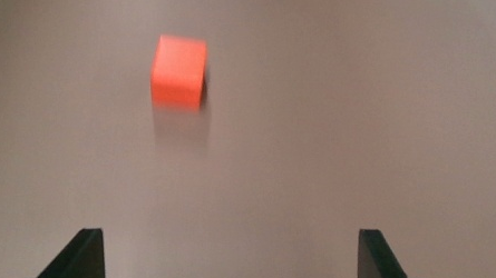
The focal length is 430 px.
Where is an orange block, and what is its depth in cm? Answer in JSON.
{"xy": [181, 57], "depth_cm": 43.1}
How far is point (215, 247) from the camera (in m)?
0.380
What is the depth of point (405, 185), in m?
0.448
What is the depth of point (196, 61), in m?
0.430
